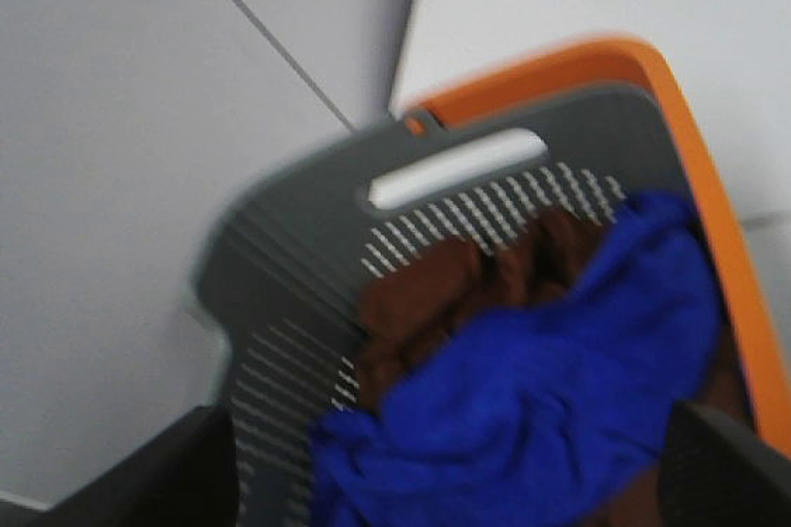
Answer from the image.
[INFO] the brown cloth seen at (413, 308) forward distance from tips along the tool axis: 296 millimeters
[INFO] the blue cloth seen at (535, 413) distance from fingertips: 269 millimeters
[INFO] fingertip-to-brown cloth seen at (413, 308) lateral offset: 16 millimeters to the left
